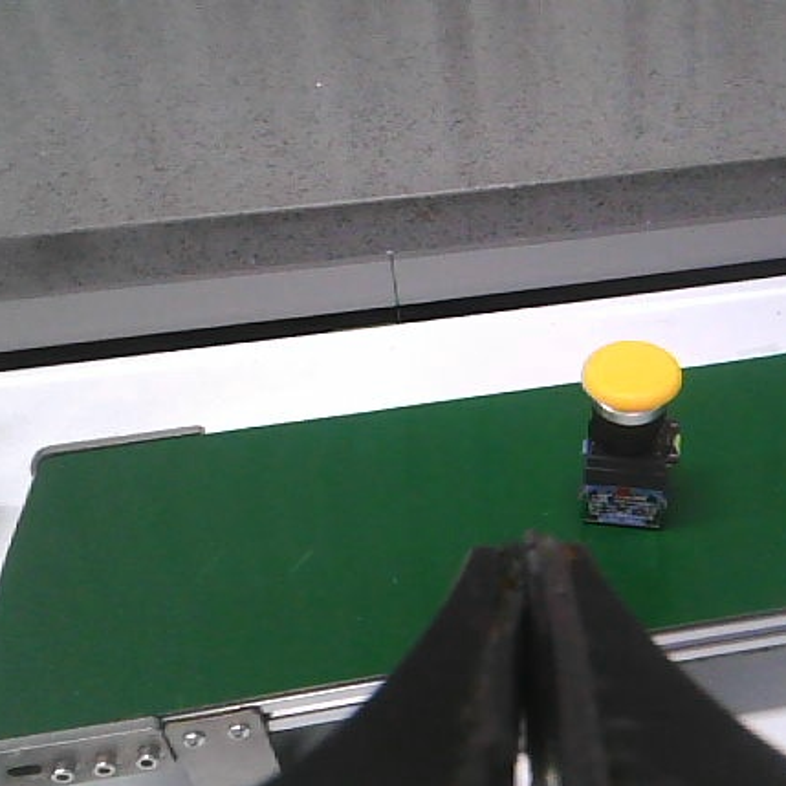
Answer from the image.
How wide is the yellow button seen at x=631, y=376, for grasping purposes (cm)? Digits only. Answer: 3.6
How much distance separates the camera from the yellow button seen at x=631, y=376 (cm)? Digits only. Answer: 33.4
